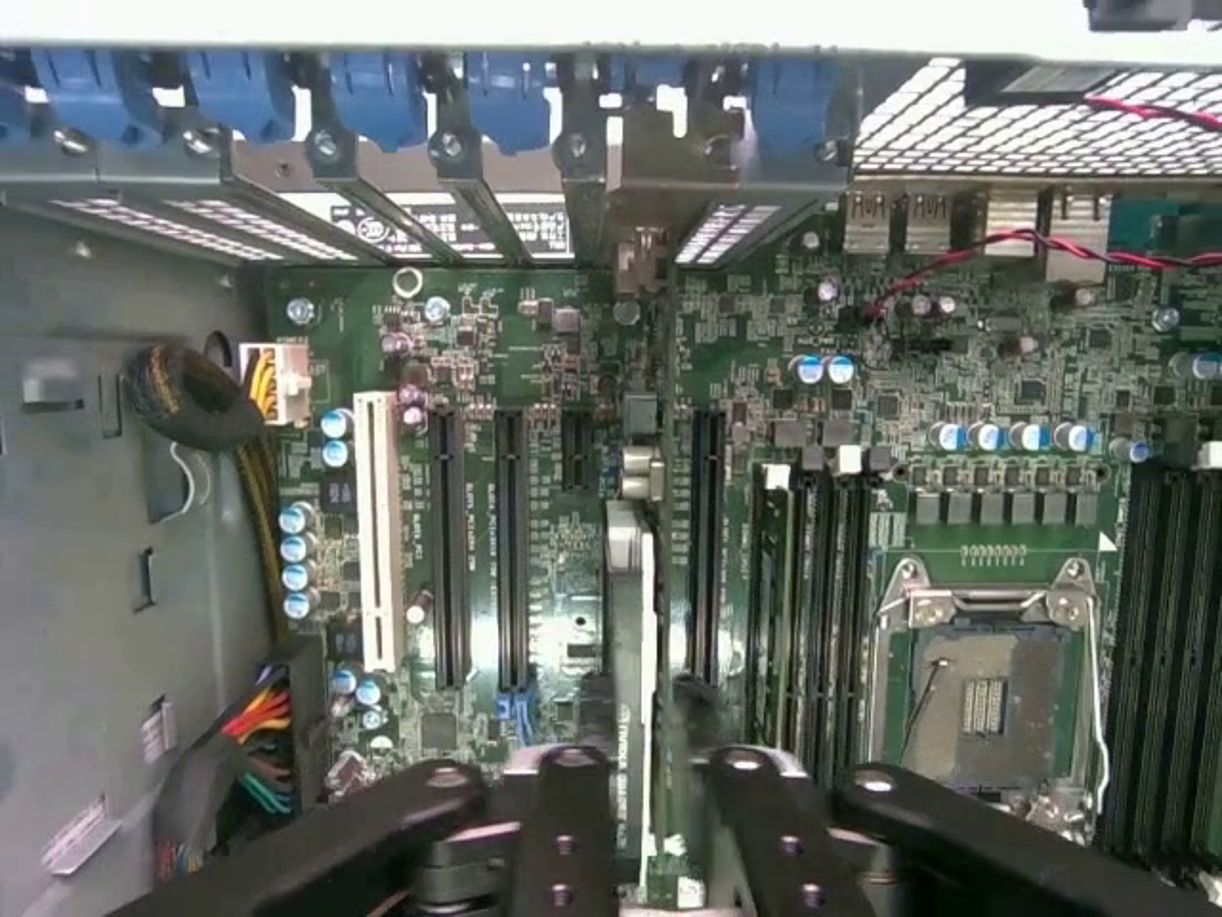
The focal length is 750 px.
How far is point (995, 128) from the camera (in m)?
0.16
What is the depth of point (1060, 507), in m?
0.24
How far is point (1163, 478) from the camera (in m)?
0.24
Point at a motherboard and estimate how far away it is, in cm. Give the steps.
Pixel: (583, 488)
Edges: (287, 604), (1125, 533)
Apparent size = √((1125 − 287)² + (604 − 533)²) = 841 px
Actual size ≈ 27.2 cm
Depth = focal length × actual size / apparent size = 750 × 27.2 / 841 = 24.3 cm
